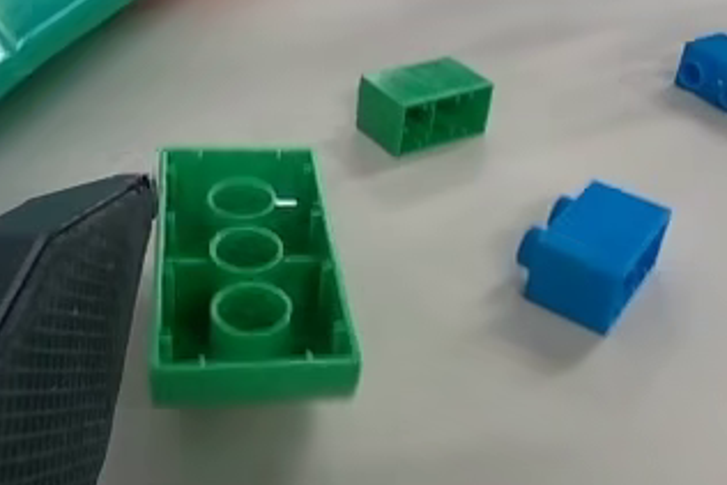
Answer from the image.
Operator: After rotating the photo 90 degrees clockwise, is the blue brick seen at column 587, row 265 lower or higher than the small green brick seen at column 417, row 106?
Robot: Lower.
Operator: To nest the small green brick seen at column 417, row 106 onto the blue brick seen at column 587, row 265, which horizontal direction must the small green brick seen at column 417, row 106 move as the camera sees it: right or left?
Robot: Right.
